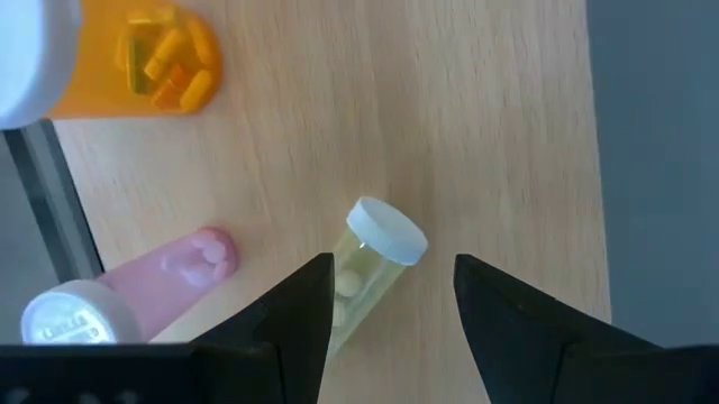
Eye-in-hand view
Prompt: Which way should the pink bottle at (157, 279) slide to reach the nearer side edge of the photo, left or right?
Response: left

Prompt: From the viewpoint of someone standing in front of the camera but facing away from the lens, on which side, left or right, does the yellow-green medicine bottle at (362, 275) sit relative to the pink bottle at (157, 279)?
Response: right

